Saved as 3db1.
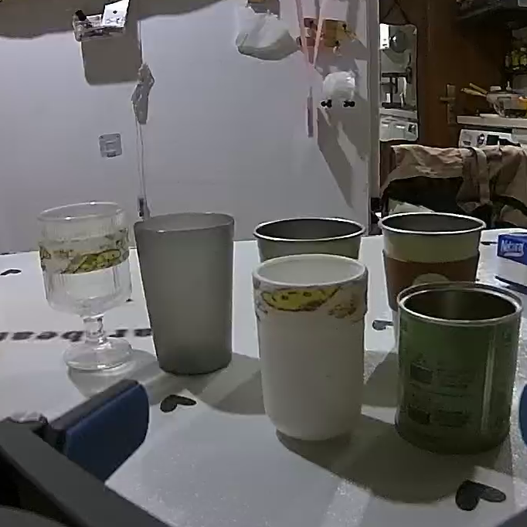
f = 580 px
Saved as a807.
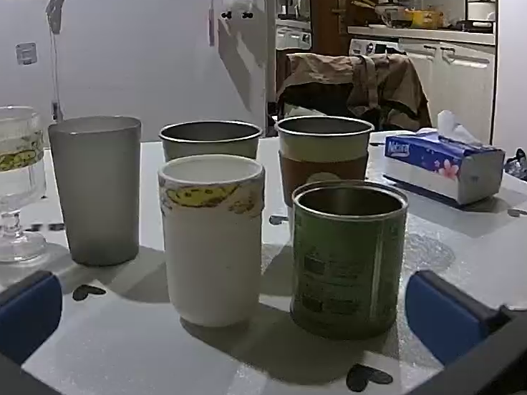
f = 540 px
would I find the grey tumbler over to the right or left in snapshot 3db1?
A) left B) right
A

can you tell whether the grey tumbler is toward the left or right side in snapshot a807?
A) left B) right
A

